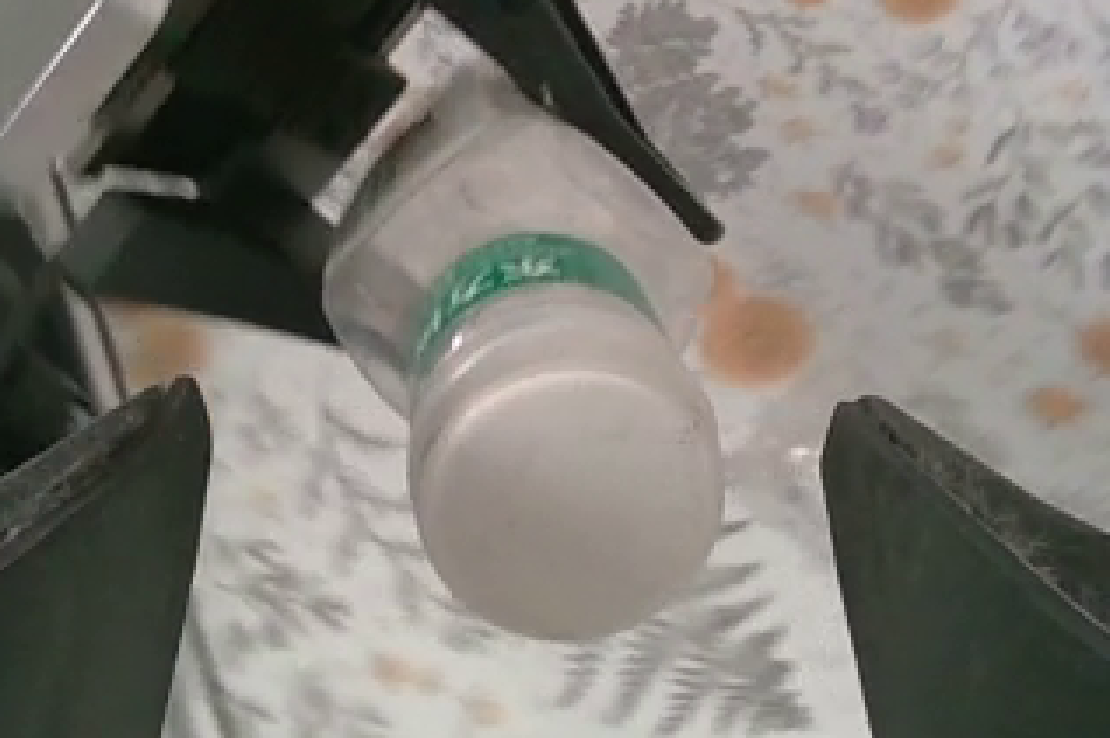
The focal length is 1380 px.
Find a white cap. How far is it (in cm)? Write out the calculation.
Position in the image: (565, 424)
Opposite edges: (411, 463), (719, 463)
Apparent span = 719 − 411 = 308 px
Actual span ≈ 3.8 cm
Depth = focal length × actual span ÷ apparent span = 1380 × 3.8 ÷ 308 = 17.0 cm
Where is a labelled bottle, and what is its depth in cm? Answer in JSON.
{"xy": [516, 292], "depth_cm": 19.3}
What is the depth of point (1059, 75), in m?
0.64
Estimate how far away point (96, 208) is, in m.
0.25
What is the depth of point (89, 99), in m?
0.20
